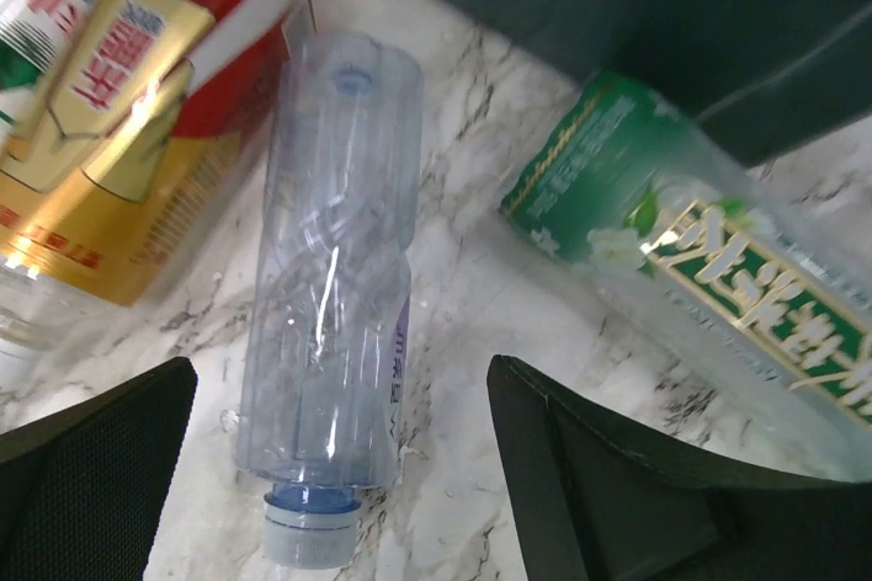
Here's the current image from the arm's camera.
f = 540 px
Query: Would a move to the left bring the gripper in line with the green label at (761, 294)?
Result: No.
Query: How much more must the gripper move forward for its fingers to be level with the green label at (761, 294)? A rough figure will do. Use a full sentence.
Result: For the fingertips to be even with the green label at (761, 294), the arm must advance 23 mm.
